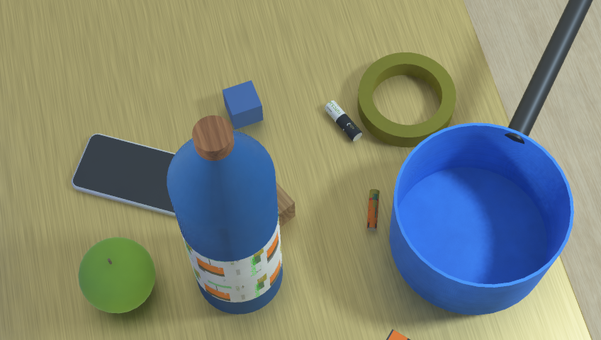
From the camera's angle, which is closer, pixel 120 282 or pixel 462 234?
pixel 120 282

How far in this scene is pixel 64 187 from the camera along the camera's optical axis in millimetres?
1051

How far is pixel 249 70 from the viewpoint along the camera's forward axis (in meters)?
1.110

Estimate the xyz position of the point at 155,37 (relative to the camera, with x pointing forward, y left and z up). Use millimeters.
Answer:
(1130, 166, 152)

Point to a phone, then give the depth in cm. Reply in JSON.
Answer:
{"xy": [125, 173], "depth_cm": 104.9}

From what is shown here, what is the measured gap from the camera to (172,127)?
1.081 meters

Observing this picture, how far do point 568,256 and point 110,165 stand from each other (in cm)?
99.9

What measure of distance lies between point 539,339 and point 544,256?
0.087 meters

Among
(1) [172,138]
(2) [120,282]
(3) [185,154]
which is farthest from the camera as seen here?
(1) [172,138]

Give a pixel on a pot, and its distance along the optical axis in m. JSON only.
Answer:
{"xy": [486, 202], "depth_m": 1.035}

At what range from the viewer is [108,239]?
37.96 inches

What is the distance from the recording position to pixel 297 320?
98.7 centimetres

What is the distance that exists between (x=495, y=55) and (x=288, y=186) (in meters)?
1.009

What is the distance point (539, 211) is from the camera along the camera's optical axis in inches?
40.46

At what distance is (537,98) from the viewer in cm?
97.6

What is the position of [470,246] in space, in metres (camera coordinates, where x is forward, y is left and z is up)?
(1.014, -0.174, -0.079)

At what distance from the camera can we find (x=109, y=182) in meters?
1.044

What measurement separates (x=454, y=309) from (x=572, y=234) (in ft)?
2.859

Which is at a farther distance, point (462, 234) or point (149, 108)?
point (149, 108)
